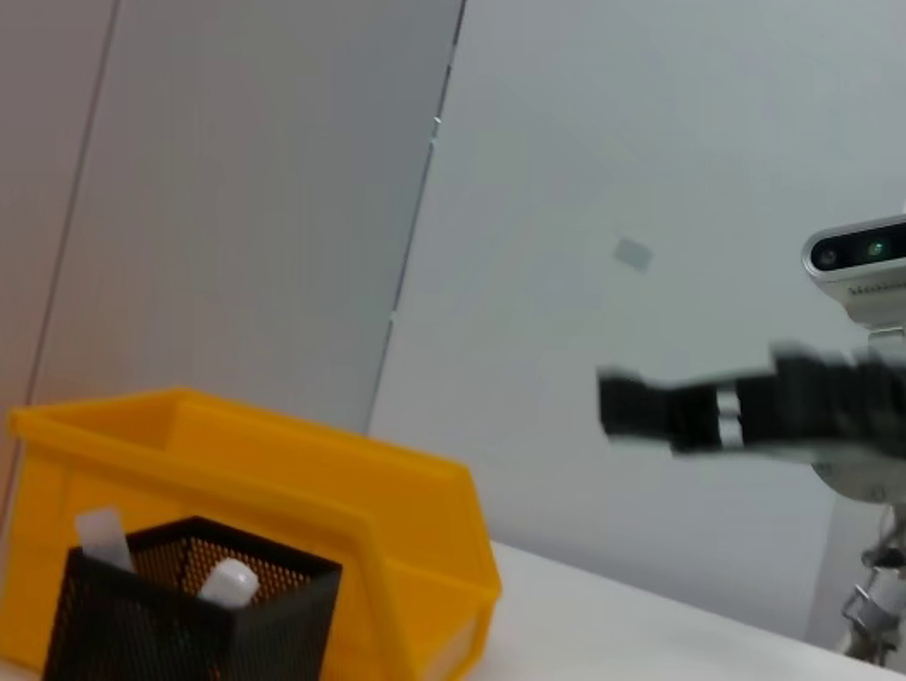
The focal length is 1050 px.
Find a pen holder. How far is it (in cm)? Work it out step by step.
Location: (135, 624)
Endpoints: (59, 599), (335, 599)
Apparent size = 335 - 59 = 276 px
Physical size ~ 9.5 cm
Distance from the camera = focal length * physical size / apparent size = 1050 * 9.5 / 276 = 36.1 cm
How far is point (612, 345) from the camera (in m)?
0.891
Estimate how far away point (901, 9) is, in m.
0.842
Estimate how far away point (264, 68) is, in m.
0.679
